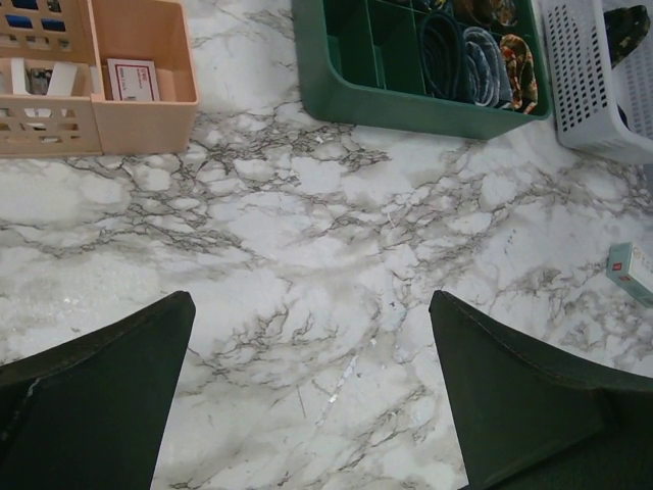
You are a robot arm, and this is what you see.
Relative to the camera, the green tray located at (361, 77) sits at a depth of 42.2 cm.
The lateral shift required before the jaws line up with the green tray is 4.1 cm right.
In this image, the peach perforated desk organizer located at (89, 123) sits on the gripper's left.
In the pointing direction, the distance still to close between the jaws and the peach perforated desk organizer is 17.3 cm.
